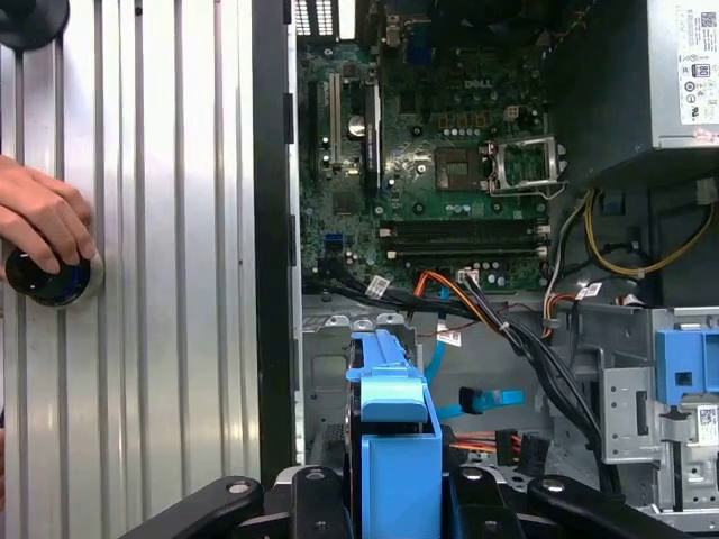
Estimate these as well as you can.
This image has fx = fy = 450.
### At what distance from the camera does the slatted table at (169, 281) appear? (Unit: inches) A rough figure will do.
17 inches

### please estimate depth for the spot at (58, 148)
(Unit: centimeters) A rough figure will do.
44 centimeters

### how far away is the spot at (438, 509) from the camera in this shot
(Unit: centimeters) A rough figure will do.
11 centimeters

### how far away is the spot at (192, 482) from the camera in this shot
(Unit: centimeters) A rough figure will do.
43 centimeters

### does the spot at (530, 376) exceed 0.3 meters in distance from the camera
yes

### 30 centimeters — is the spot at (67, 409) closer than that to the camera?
no

